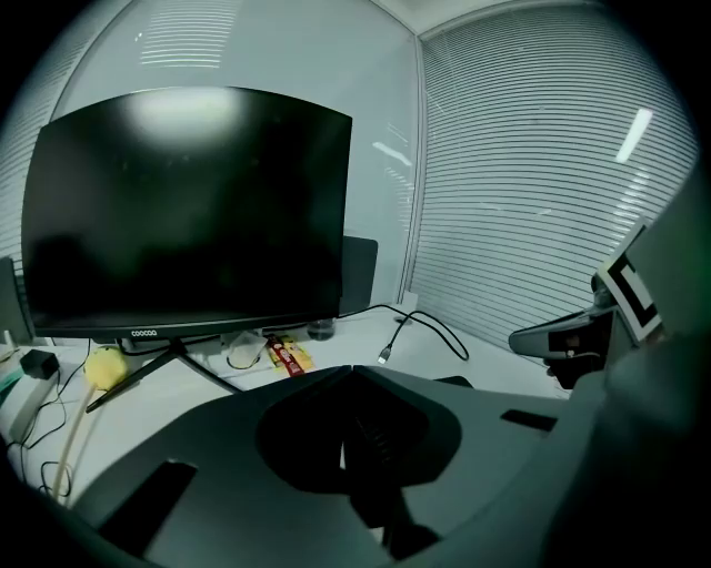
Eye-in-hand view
Prompt: What's the camera's distance to the spot at pixel [490, 287]?
1: 24.4 centimetres
2: 46.2 centimetres
Response: 2

Prompt: Can you tell if the spot at pixel [402, 140] is closer to the camera than the spot at pixel [277, 375]?
1: Yes
2: No
Response: 2

Prompt: what depth is the spot at pixel [233, 377] at
1: 65.5 centimetres
2: 38.3 centimetres
3: 22.4 centimetres
Response: 3

